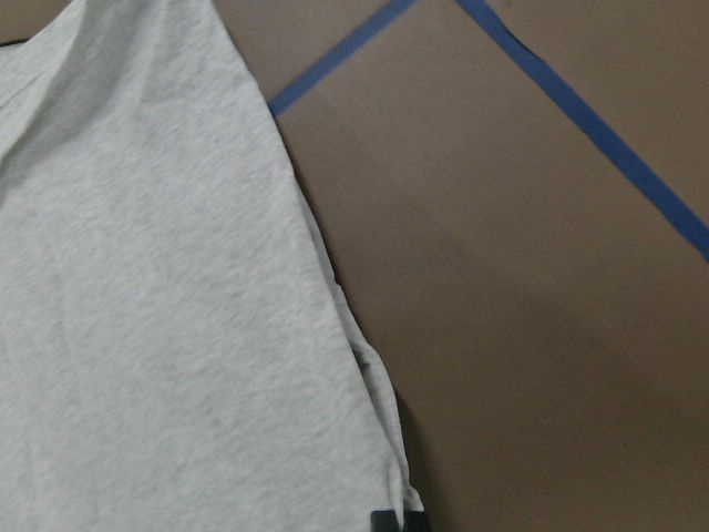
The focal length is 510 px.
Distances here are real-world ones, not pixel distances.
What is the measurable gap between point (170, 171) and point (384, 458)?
0.585 feet

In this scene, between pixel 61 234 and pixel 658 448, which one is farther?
pixel 61 234

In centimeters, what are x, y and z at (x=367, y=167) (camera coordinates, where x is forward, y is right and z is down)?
(24.9, 0.6, -4.7)

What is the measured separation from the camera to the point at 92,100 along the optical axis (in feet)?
0.93

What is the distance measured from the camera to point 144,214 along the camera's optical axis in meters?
0.27

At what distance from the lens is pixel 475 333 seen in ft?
0.75

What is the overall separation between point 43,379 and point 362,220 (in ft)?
0.61

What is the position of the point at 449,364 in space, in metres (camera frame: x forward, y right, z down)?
(0.229, 0.042, 0.045)

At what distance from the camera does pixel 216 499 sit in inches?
9.15

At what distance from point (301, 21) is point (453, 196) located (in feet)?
0.41

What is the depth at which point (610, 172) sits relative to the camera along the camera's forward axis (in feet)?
0.74

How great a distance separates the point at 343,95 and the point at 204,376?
15.4 centimetres

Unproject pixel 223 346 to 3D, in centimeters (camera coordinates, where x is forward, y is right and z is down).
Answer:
(24.5, -6.3, 3.9)

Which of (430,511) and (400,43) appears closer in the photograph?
(430,511)

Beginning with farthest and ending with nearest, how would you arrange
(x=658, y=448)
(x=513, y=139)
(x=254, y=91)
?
1. (x=254, y=91)
2. (x=513, y=139)
3. (x=658, y=448)

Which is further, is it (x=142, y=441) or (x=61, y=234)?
(x=61, y=234)

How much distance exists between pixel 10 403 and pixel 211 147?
173 millimetres

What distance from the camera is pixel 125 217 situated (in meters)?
0.27

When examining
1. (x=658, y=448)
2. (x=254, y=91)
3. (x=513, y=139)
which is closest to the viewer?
(x=658, y=448)

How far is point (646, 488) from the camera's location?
20.6 centimetres

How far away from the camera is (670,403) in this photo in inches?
8.20

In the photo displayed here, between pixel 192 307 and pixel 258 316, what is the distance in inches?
1.41

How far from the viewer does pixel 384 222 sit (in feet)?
0.80
